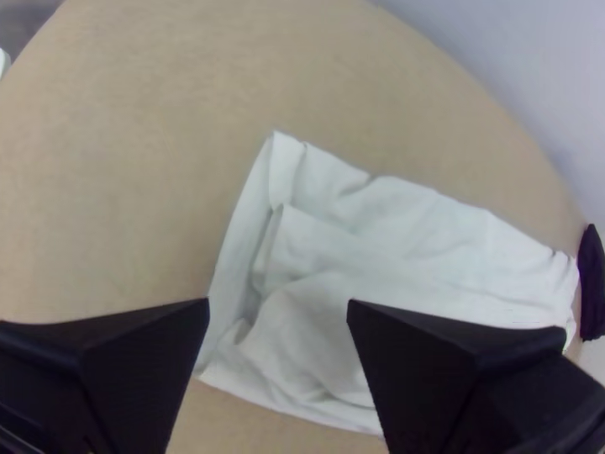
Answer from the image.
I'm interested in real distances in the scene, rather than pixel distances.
Q: Point column 365, row 280 from point column 108, row 245, distance?
A: About 17.6cm apart.
Q: Work out how far point column 268, row 184 is from the camera's viewpoint.
A: Its depth is about 19.2cm.
Q: is point column 108, row 245 further away than 6cm from cam
A: yes
Q: Along the viewing direction, how far away is point column 239, row 398?
A: Its depth is about 16.6cm.
Q: What's the range from the camera to point column 402, row 197?
A: I'd estimate 22.6cm.
Q: So how far away from us is point column 361, row 193 in this picture?
A: Around 21.1cm.
